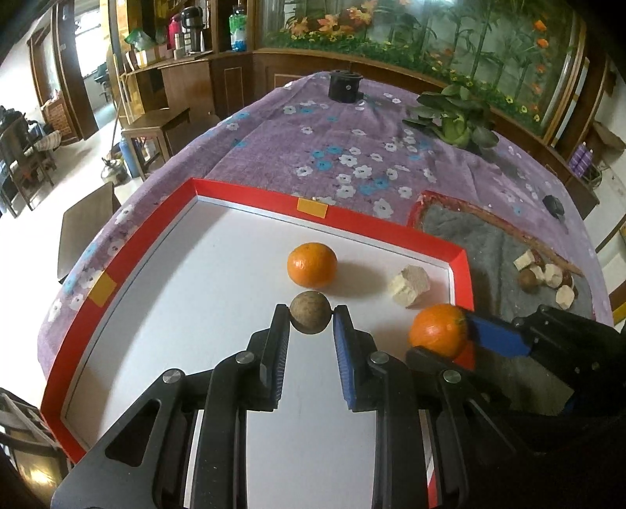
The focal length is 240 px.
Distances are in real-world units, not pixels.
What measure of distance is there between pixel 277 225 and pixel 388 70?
3.944 feet

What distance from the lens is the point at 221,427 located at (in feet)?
0.155

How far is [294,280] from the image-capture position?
15.6cm

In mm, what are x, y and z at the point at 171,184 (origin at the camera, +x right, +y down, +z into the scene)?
(-157, -80, 232)

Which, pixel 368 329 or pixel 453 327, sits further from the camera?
pixel 368 329

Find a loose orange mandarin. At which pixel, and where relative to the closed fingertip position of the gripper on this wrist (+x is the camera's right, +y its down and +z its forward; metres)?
[311, 264], offset (0.001, -0.030, 0.020)

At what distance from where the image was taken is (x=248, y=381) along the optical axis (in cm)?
7.1

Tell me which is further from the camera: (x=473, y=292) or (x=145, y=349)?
(x=473, y=292)

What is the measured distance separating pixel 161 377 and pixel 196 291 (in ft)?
0.342

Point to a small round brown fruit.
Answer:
[310, 312]

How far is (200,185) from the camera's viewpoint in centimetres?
21.0

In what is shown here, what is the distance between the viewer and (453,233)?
218 millimetres

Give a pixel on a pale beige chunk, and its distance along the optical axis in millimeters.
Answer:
[408,285], 155 millimeters

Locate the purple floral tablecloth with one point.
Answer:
(313, 137)

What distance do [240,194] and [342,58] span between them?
46.71 inches

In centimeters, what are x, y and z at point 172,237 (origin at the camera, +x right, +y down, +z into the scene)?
(-12.2, -1.6, 18.9)

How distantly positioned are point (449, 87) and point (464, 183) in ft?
0.604

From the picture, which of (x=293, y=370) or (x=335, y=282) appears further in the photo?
(x=335, y=282)

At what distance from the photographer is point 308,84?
1.439 feet

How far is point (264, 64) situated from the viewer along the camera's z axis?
1022mm

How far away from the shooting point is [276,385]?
0.231 feet
